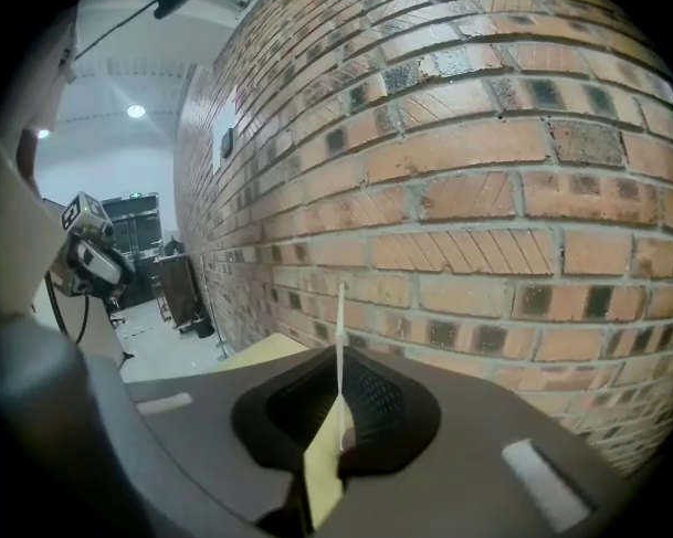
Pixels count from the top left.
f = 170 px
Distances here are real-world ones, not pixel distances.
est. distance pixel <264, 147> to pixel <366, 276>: 39.6cm
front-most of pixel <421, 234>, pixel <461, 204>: Pixel <461, 204>
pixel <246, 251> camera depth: 52.7cm
